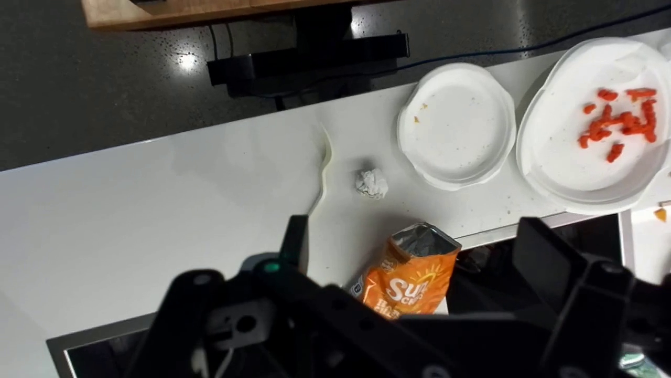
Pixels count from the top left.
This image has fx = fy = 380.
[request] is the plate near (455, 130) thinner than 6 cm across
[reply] no
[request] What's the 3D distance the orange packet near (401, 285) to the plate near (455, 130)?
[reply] 0.201 m
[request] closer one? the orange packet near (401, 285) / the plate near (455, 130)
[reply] the orange packet
